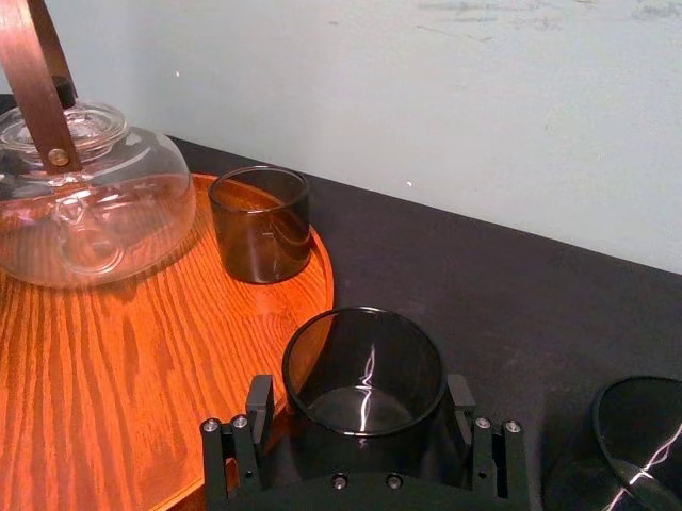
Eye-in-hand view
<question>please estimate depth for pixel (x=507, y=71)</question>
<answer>Roughly 31.0 cm</answer>
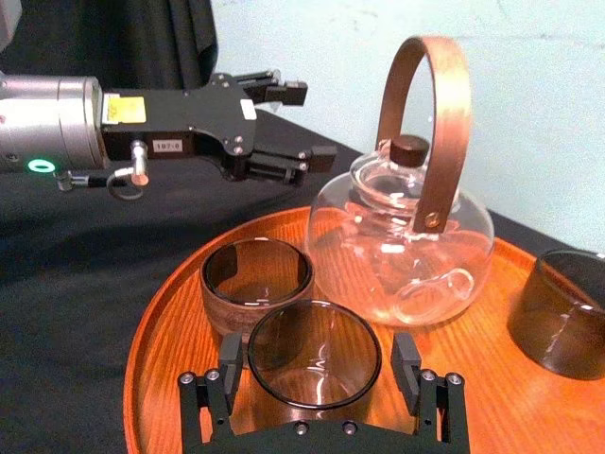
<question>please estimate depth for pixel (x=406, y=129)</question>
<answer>Roughly 50.1 cm</answer>
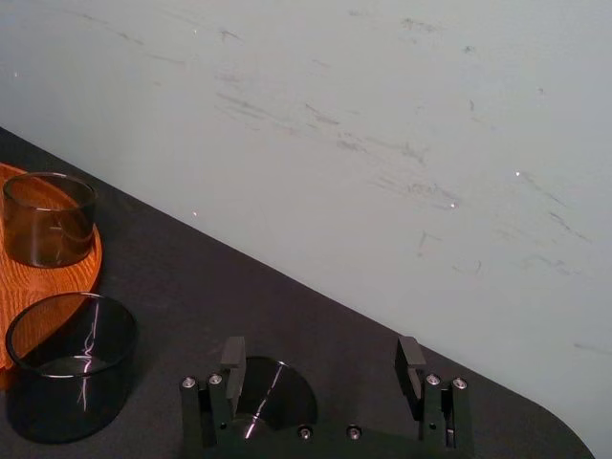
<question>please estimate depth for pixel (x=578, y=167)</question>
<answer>Roughly 33.0 cm</answer>
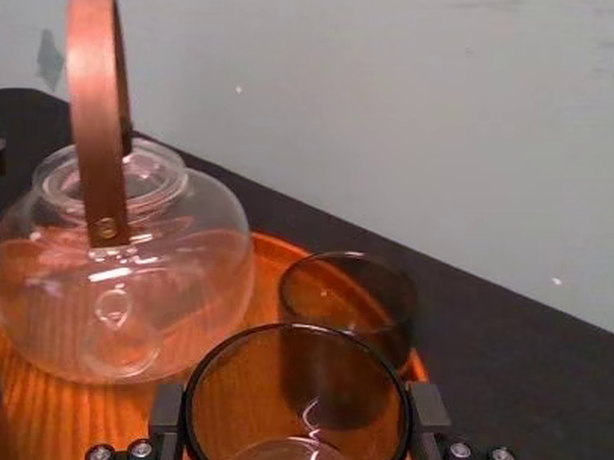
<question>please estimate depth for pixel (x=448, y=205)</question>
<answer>Roughly 41.7 cm</answer>
